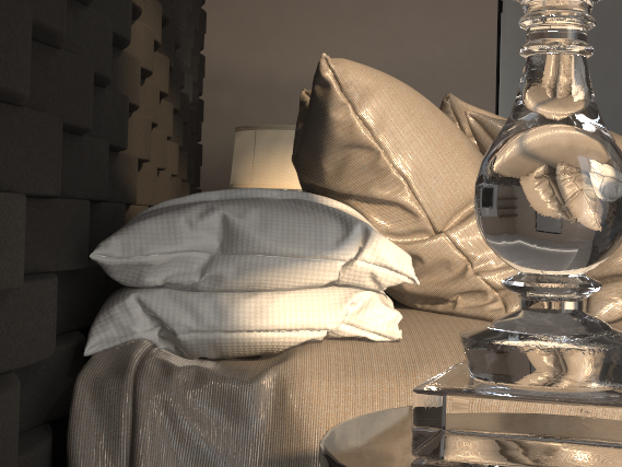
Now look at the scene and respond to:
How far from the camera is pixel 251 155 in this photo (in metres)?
3.47

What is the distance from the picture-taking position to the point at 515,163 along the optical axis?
69 cm

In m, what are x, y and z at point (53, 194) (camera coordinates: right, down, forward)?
(-0.31, -0.05, 1.23)

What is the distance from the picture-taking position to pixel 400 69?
462 cm

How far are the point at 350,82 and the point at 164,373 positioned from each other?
56cm

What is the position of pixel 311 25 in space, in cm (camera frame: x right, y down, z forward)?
(0, -99, 460)

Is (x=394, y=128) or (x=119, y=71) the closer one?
(x=394, y=128)

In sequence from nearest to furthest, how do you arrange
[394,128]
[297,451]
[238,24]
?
[297,451], [394,128], [238,24]

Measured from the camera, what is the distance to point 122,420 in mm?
1231

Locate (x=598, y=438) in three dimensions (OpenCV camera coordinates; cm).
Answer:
(20, 14, 64)

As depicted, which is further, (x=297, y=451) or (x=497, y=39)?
(x=497, y=39)

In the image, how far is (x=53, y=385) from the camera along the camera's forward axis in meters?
1.35

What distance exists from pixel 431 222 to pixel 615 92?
3.45 metres

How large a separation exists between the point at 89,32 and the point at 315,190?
493 mm

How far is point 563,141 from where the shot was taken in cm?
68

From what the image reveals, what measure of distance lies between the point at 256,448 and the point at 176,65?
208 centimetres

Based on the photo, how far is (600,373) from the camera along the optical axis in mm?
675

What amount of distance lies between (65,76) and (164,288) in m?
0.33

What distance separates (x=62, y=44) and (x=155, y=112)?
3.57ft

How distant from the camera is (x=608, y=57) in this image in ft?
15.4

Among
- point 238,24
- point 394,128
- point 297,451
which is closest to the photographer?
point 297,451

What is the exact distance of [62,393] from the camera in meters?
1.38

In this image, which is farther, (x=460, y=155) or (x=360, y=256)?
(x=460, y=155)
